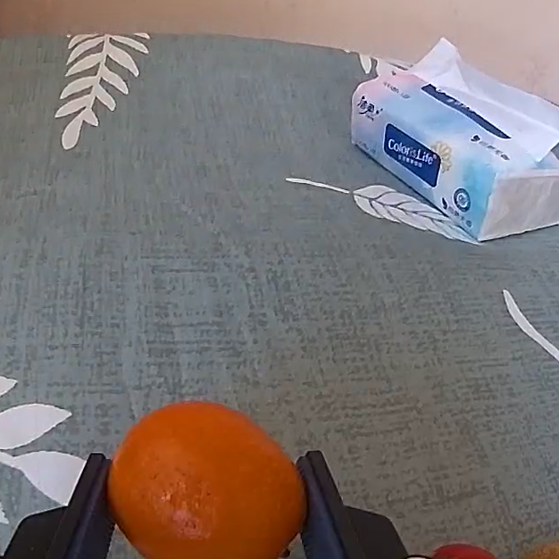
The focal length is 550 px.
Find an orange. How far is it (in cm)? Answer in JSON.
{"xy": [205, 493], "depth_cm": 9.9}
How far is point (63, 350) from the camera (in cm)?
19.3
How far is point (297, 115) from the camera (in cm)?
35.4
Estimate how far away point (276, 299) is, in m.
0.222
